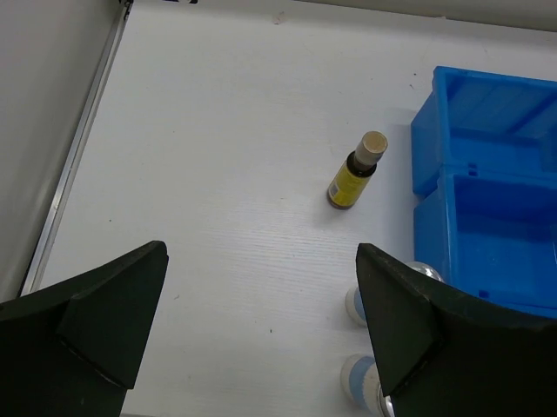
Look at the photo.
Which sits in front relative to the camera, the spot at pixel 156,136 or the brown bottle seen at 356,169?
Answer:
the brown bottle seen at 356,169
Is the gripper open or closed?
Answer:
The gripper is open.
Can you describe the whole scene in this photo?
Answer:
Two dark gripper fingers reach over a white, slightly marked surface bordered by grey walls or edges. A small dark bottle with a yellow label and a tan cap stands on the surface, with blue plastic bins to the right. Below the bins, a couple of white and blue containers with shiny tops are partly hidden by the right finger.
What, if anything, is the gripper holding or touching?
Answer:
The gripper doesn't appear to be holding anything.
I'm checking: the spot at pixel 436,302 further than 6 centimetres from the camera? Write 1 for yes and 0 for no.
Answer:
1
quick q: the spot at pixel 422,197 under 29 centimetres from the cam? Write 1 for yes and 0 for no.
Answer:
0
